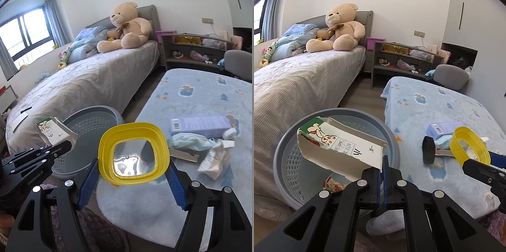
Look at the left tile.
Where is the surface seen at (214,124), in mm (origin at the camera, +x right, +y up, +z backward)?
(195, 5, -211)

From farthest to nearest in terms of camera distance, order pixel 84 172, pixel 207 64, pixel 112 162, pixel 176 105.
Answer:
pixel 207 64 > pixel 176 105 > pixel 112 162 > pixel 84 172

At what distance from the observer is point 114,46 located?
118.3cm

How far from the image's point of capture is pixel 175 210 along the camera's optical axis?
0.488 feet

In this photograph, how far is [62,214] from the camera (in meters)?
0.045

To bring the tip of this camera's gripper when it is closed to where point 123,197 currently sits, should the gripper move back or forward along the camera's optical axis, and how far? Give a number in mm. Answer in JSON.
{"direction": "forward", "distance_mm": 64}

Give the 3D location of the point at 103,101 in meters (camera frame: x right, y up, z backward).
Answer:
(-0.149, 0.162, -0.763)

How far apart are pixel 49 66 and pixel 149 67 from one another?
1606mm

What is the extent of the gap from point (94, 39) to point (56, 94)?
1.352 metres

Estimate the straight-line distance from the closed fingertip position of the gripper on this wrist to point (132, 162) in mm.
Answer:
120

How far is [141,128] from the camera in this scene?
136 millimetres

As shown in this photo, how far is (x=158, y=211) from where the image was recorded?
0.157 m

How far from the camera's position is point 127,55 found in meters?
0.882

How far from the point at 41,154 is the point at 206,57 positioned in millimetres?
1468

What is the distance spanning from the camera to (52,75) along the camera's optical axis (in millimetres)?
1367

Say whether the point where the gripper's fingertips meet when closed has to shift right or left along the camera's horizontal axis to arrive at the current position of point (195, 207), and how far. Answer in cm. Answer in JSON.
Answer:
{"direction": "right", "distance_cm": 3.1}

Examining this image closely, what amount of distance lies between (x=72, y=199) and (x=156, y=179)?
176 millimetres

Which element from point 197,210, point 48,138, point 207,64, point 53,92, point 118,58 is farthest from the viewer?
point 207,64

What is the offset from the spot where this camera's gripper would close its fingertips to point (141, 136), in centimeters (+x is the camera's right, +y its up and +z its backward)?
(1.0, 2.8, -1.2)

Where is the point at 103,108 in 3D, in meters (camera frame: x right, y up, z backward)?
(-0.072, 0.056, -0.377)

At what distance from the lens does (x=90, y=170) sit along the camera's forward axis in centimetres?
9.4

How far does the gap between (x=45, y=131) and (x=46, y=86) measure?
3.109 feet

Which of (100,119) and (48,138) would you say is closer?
(48,138)

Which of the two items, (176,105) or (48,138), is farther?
(176,105)

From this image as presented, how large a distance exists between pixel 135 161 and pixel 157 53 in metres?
1.532

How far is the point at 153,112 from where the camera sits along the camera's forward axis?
0.338 metres

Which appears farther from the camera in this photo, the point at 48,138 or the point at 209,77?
the point at 209,77
